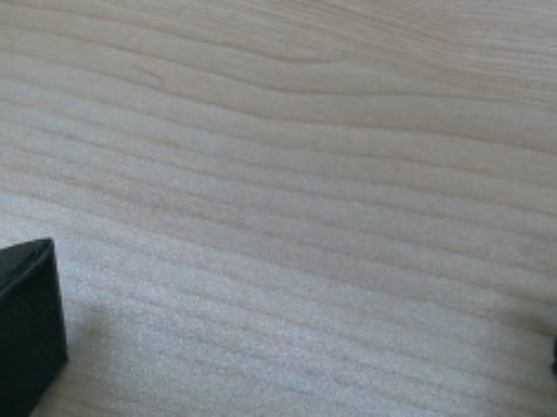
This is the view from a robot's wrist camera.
The spot at pixel [22, 193] sits 11.1 centimetres from the camera.
The spot at pixel [392, 261] lies at roughly 10.5 centimetres from the camera.
The depth of the spot at pixel [503, 238] is 10.8 centimetres.
Measured in 3D, the distance from the spot at pixel [22, 193] to the spot at pixel [311, 316] is 6.8 centimetres.
